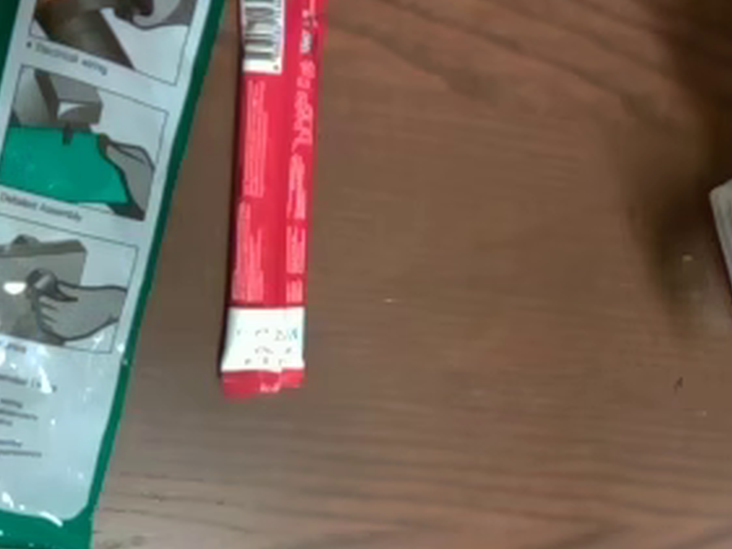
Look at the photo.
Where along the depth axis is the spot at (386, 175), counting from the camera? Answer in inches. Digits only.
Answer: 13.0
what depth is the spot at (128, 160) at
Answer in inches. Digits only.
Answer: 11.0
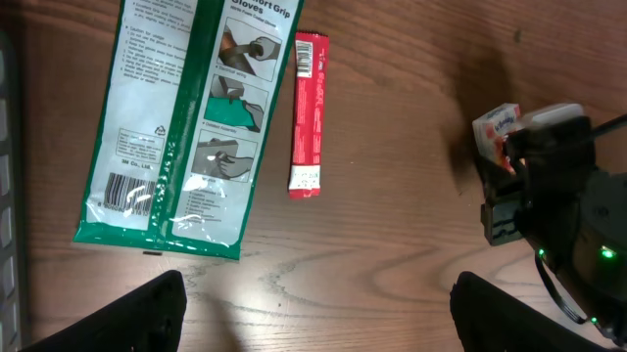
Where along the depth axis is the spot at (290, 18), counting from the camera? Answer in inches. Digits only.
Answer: 11.0
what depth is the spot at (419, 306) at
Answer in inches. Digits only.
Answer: 16.0
